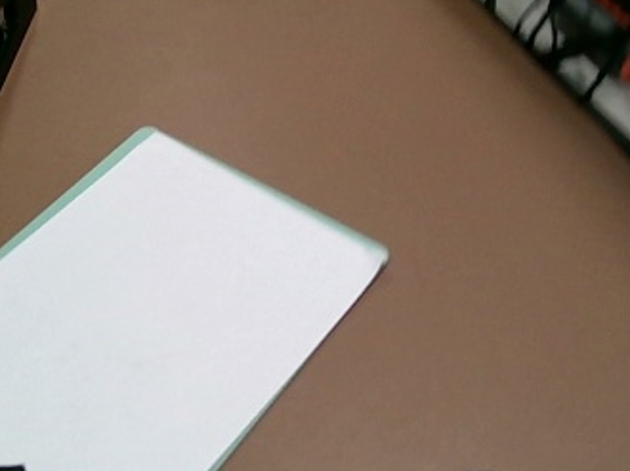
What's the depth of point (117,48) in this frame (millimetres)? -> 617
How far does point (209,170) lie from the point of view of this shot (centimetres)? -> 51.6
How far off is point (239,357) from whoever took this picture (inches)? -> 16.6
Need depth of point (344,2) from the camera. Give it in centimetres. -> 62.5
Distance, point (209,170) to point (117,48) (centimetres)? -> 17.7
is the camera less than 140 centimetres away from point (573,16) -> yep
